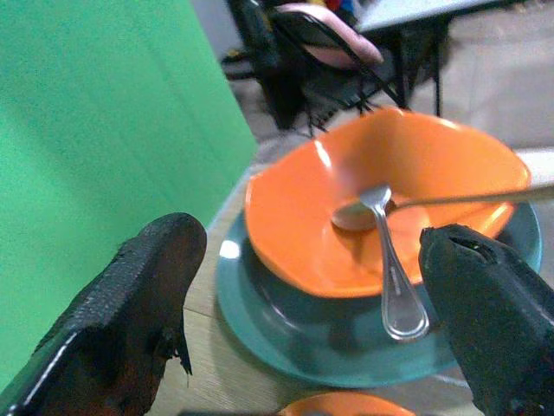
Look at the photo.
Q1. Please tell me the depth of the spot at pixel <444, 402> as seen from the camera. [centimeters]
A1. 19.6 centimeters

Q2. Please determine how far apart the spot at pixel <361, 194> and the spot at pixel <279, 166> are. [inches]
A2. 3.0 inches

